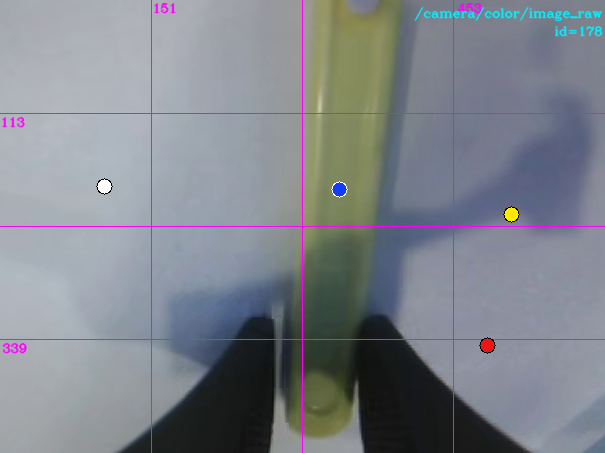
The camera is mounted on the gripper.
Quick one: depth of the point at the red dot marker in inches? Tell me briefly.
4.6 inches or so.
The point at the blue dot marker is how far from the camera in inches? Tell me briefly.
I'd say 4.0 inches.
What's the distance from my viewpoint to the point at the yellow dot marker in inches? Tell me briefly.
Roughly 4.2 inches.
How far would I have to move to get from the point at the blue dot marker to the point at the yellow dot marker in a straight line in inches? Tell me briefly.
Somewhere around 1.4 inches.
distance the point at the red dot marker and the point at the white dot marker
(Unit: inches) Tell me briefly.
About 3.4 inches.
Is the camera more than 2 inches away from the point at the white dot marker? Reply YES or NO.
YES
